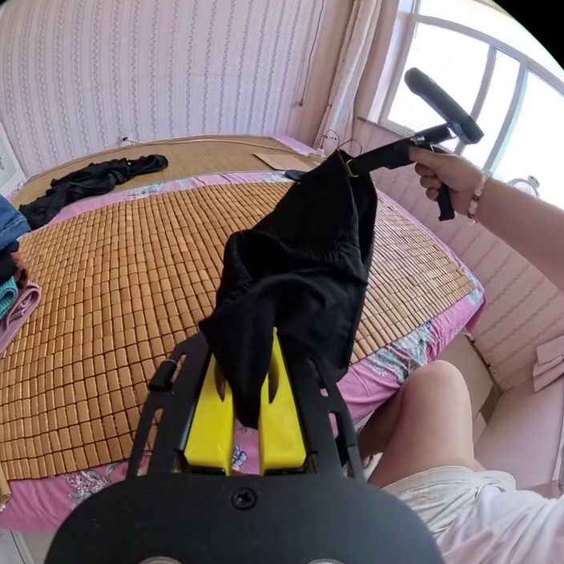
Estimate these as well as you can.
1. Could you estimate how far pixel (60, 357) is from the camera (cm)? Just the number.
28.1
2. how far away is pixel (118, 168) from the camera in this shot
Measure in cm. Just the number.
81.5
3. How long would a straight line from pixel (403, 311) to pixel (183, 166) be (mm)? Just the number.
1131
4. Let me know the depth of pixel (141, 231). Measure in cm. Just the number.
58.9
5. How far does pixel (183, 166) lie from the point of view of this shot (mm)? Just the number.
1003
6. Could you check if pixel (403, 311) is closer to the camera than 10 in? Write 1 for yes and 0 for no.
0
